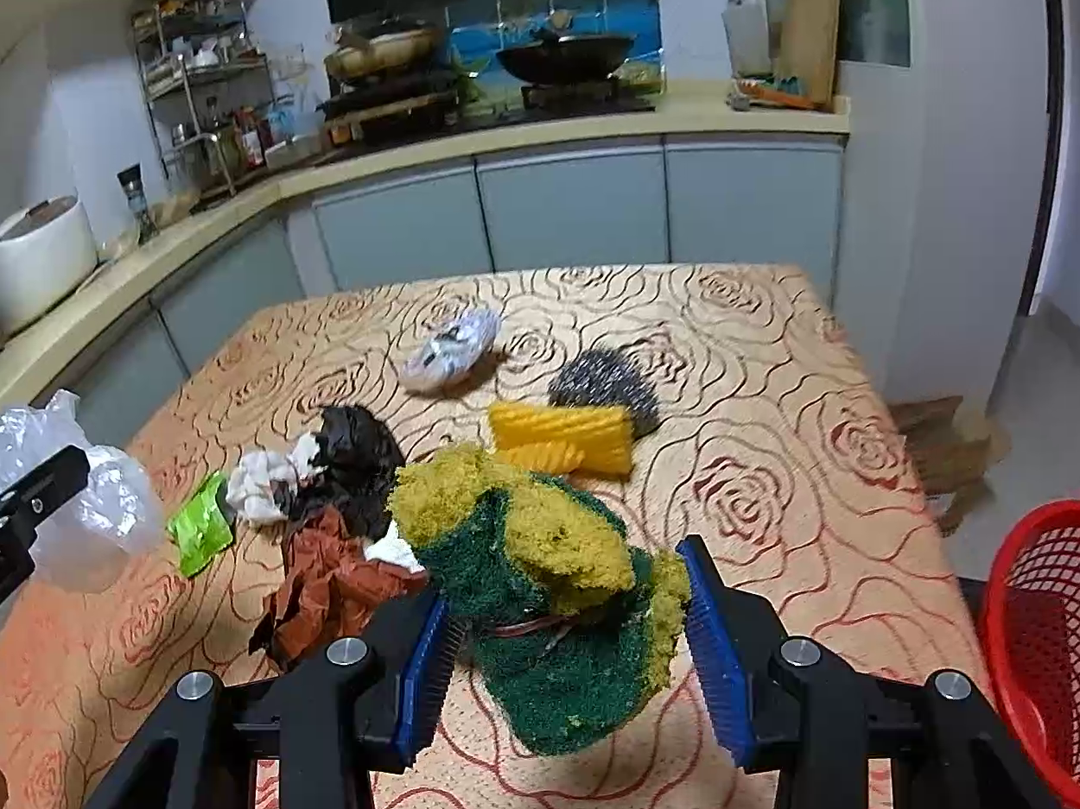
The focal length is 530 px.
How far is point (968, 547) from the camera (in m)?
0.92
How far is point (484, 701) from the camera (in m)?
0.20
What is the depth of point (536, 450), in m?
0.26
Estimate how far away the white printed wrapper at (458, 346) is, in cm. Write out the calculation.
Physical size ≈ 9.2 cm
Endpoints: (406, 391), (500, 312)
Size in the image = √((500 - 406)² + (391 - 312)²) = 123 px
Depth = focal length · physical size / size in the image = 530 · 9.2 / 123 = 39.6 cm
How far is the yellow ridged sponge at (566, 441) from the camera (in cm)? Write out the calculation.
Physical size ≈ 8.0 cm
Endpoints: (489, 438), (634, 444)
Size in the image = √((634 - 489)² + (444 - 438)²) = 145 px
Depth = focal length · physical size / size in the image = 530 · 8.0 / 145 = 29.2 cm
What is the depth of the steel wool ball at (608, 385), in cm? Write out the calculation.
Physical size ≈ 6.3 cm
Endpoints: (562, 366), (658, 406)
Size in the image = √((658 - 562)² + (406 - 366)²) = 104 px
Depth = focal length · physical size / size in the image = 530 · 6.3 / 104 = 32.1 cm
